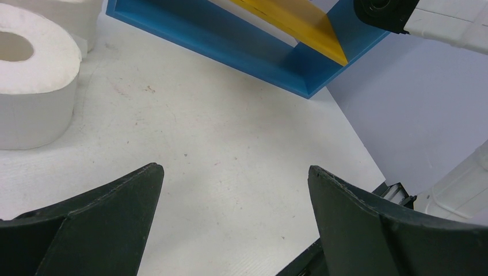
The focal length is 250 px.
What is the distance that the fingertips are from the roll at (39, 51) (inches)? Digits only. 9.2
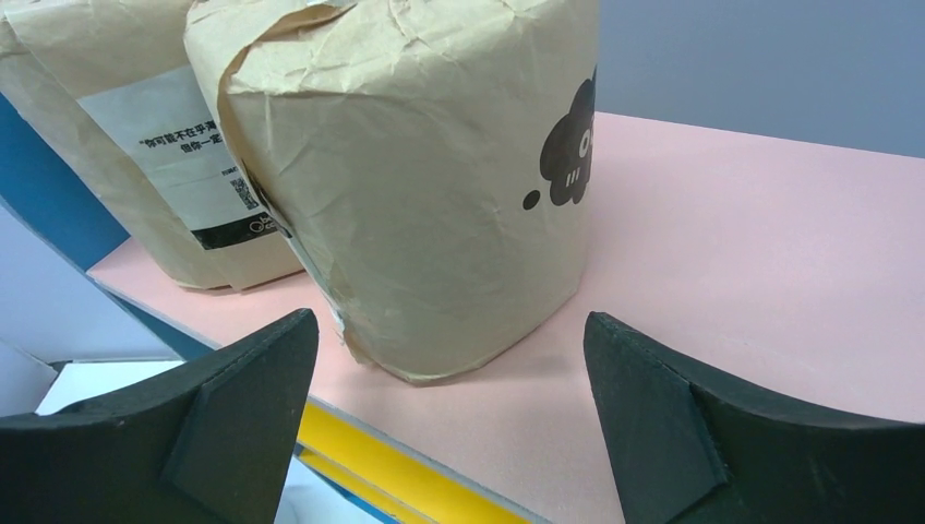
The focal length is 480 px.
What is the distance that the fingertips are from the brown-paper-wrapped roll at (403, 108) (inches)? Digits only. 3.0
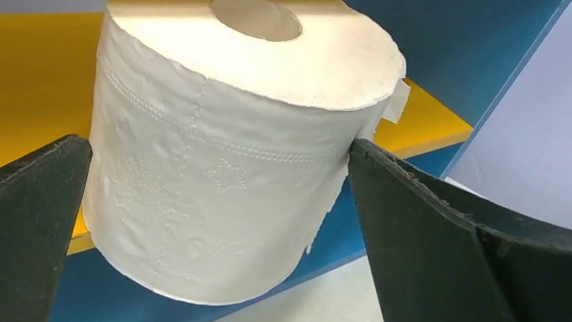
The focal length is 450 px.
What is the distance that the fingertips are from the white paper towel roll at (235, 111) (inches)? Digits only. 1.2
